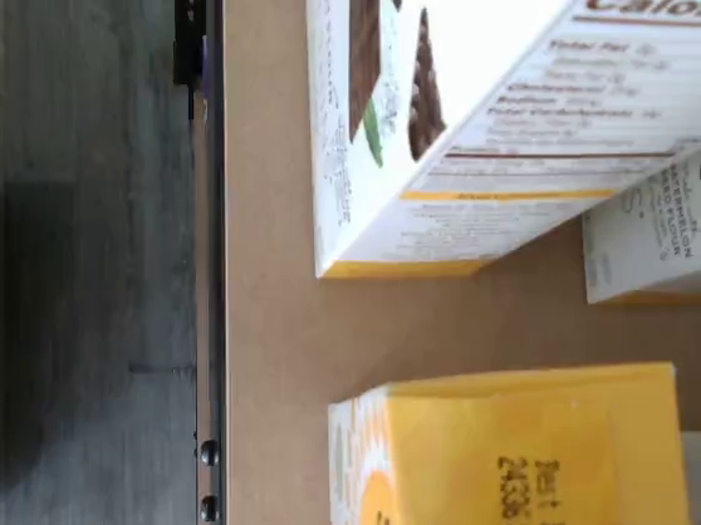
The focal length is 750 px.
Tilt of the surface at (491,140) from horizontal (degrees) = 90°
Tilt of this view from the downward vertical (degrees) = 16°
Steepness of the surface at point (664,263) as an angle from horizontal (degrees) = 88°
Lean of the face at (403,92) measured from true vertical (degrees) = 1°
